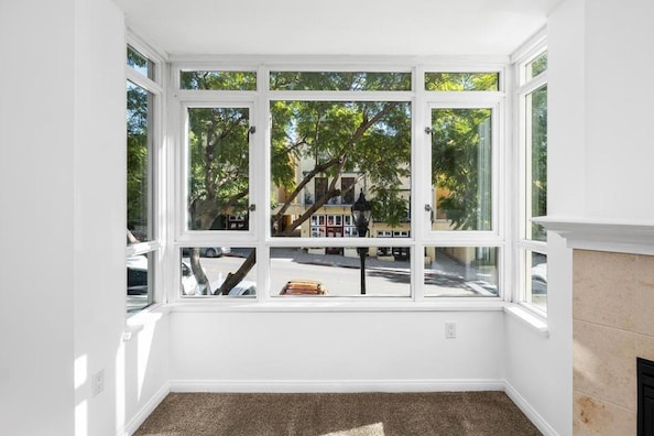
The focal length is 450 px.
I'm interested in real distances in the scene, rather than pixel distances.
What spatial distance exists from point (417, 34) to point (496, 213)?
140cm

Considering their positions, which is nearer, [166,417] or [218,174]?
[166,417]

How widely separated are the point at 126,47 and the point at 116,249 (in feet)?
3.86

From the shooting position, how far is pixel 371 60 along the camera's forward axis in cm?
335

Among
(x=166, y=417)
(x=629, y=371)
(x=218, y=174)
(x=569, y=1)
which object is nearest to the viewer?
(x=629, y=371)

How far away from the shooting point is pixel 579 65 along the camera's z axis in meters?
2.27

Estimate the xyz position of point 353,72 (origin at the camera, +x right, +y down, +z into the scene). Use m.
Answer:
(0.20, -1.09, 3.41)

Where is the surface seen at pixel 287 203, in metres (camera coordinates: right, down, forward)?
(-0.29, -0.11, 3.44)

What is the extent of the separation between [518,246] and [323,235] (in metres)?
1.42

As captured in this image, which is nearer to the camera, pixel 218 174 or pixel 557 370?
pixel 557 370

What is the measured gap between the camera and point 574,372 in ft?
7.27

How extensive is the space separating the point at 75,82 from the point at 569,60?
2.46 m

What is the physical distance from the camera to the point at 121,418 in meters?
2.59

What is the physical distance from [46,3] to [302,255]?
7.01 ft

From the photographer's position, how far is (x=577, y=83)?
2294mm

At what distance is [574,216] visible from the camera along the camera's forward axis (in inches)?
91.6

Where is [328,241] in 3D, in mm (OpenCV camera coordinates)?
(13, 178, 3416)

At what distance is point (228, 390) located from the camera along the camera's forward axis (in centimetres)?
326

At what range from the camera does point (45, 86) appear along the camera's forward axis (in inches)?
83.6

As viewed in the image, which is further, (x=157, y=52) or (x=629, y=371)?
(x=157, y=52)

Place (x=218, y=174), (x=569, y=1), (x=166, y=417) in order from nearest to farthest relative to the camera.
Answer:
(x=569, y=1) → (x=166, y=417) → (x=218, y=174)

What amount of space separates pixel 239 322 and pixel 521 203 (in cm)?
220

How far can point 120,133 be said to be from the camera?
2.60 metres
